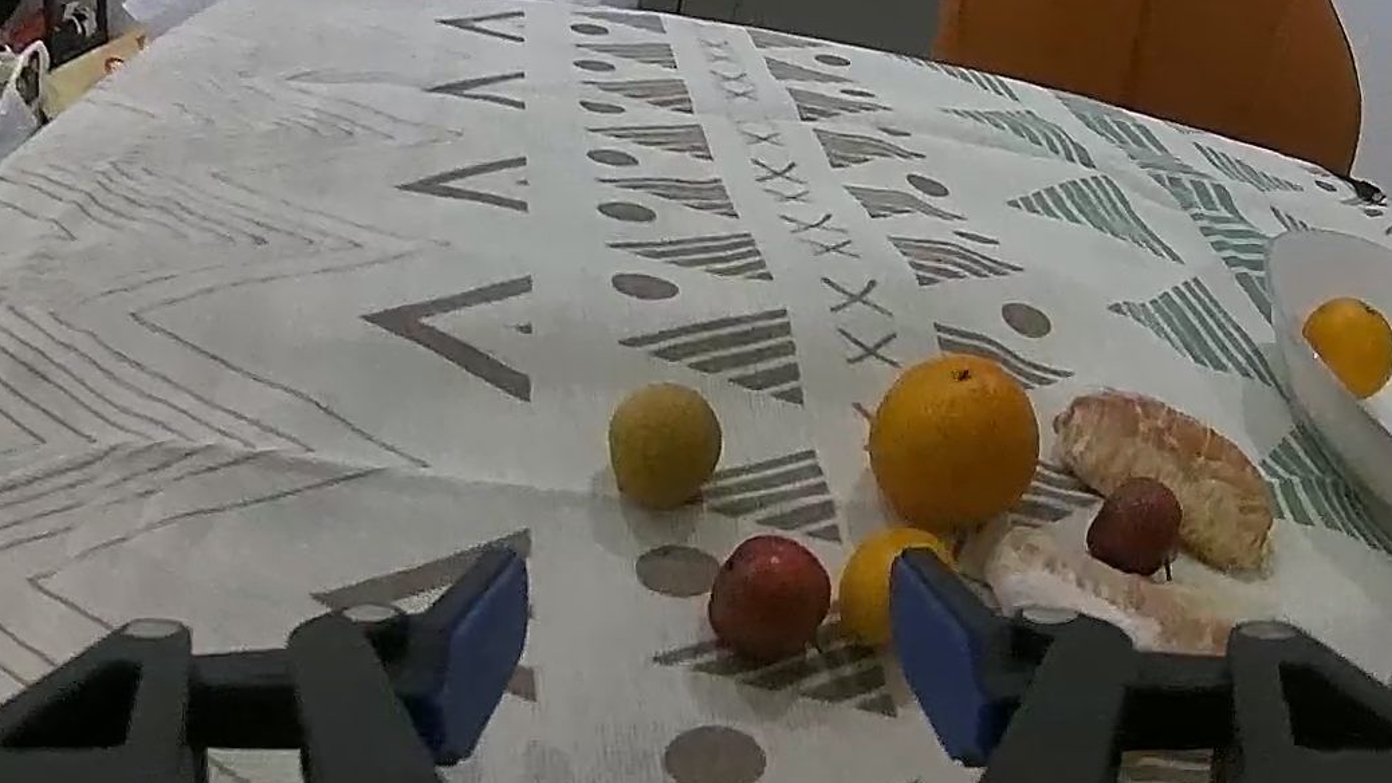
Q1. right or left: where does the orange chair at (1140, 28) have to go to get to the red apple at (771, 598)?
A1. Left.

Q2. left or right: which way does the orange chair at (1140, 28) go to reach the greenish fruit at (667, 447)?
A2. Left.

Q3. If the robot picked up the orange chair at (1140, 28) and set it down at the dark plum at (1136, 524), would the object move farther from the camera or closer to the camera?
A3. Closer.

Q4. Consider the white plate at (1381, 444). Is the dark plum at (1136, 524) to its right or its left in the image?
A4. Left.

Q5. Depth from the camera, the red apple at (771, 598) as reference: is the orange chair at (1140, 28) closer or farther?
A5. Farther.

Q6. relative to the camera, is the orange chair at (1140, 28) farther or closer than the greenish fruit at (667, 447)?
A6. Farther.

